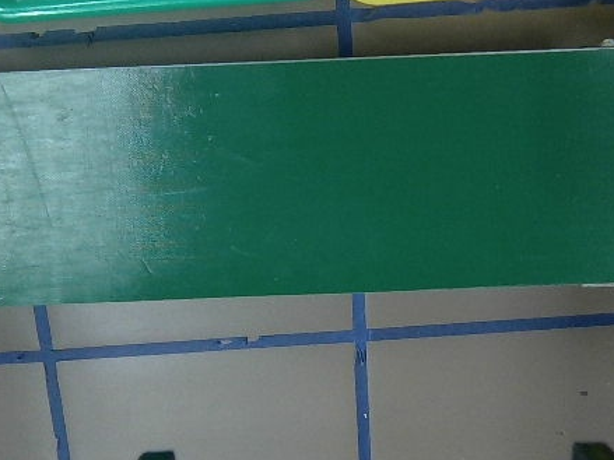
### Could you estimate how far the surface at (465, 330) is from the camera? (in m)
That's 0.506 m.

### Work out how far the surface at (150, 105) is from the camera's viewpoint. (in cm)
I'd say 40.4 cm.

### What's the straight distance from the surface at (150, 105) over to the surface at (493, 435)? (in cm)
My estimate is 36.9 cm.

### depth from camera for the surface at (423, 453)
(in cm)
The depth is 53.1 cm.

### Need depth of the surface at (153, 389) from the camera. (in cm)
About 52.2 cm from the camera.

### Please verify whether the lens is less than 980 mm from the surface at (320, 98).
yes

